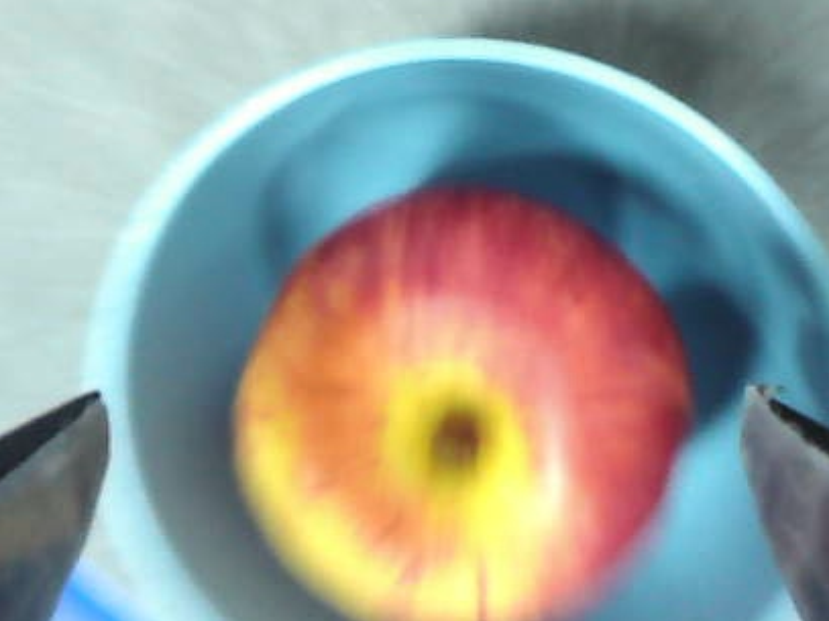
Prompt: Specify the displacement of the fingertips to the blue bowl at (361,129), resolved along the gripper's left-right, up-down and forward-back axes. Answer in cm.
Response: left by 1 centimetre / up by 3 centimetres / forward by 5 centimetres

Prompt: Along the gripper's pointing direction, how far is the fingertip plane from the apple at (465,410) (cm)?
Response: 1 centimetre

